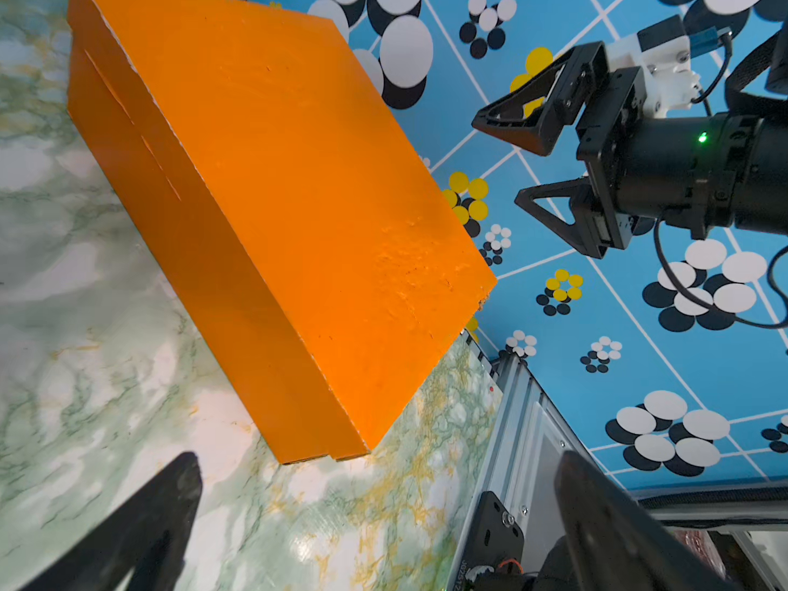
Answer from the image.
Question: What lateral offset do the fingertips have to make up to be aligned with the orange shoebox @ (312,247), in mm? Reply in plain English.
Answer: Looks like 42 mm left.

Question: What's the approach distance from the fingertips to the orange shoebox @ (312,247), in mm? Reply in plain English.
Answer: Roughly 177 mm ahead of the tips.

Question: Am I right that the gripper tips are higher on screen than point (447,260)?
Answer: No.

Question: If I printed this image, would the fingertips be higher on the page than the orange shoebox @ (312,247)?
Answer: No.

